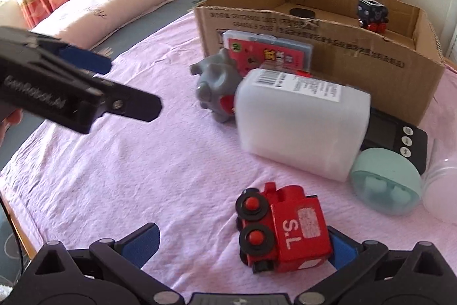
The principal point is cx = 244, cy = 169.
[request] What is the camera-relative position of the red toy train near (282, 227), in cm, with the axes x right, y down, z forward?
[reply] (2.1, 2.9, 11.9)
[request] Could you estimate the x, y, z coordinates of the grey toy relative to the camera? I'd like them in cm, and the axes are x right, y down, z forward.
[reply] (-1.5, -6.7, 17.6)
